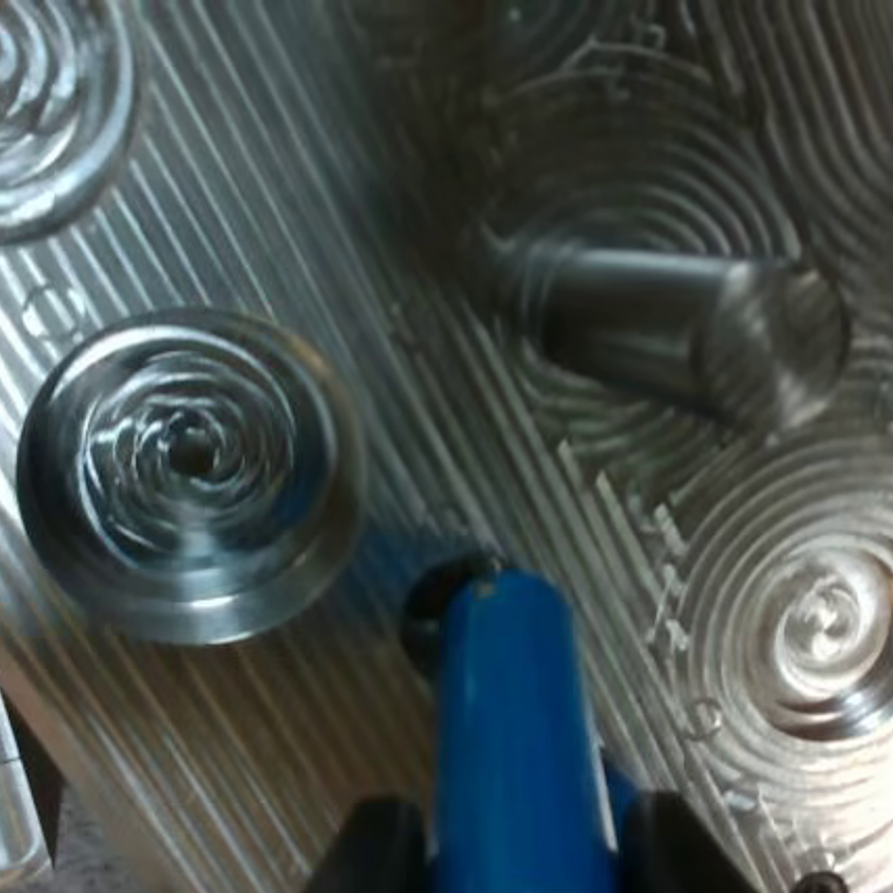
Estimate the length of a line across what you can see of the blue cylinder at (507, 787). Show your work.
Real span ~ 1.4 cm
Endpoints: (438, 787), (603, 787)
Span in the image = 603 - 438 = 165 px
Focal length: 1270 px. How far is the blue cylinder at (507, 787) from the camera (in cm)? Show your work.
Depth = focal length * real span / span in the image = 1270 * 1.4 / 165 = 10.8 cm
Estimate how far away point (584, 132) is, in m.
0.15
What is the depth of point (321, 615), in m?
0.16
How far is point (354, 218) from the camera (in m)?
0.15
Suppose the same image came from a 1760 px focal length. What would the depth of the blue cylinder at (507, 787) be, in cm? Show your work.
Depth = focal length * real span / span in the image = 1760 * 1.4 / 165 = 14.9 cm
